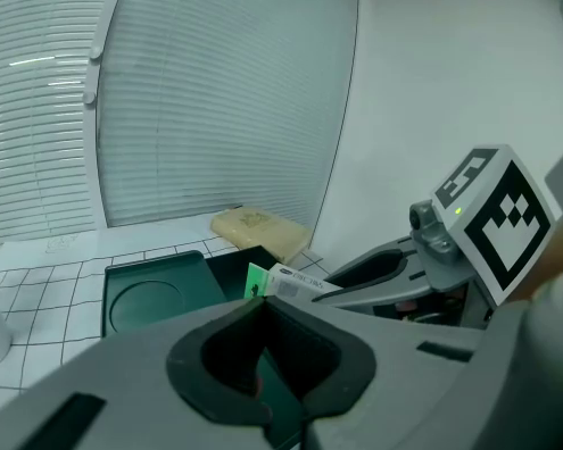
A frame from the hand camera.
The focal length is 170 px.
Taking depth into account, what's the distance between pixel (x=203, y=275) and pixel (x=407, y=139)?
a: 19.6 inches
b: 161.0 inches
c: 79.7 inches
d: 39.5 inches
d
what is distance of pixel (x=329, y=88) to the camera
a: 27.9 inches
b: 14.9 inches
c: 52.5 inches
a
What distance is there between pixel (x=329, y=297) and pixel (x=238, y=69)?
a: 25.0 inches
b: 44.6 inches
a
Roughly how far is pixel (x=257, y=223) from pixel (x=329, y=88) in the actual scene?
a: 31.4 inches
b: 16.9 inches
c: 109.1 inches
d: 58.5 inches
a
Find the distance between pixel (x=329, y=297) and the camera.
a: 5.8 inches
b: 10.2 inches
c: 18.0 inches
d: 3.3 inches
a
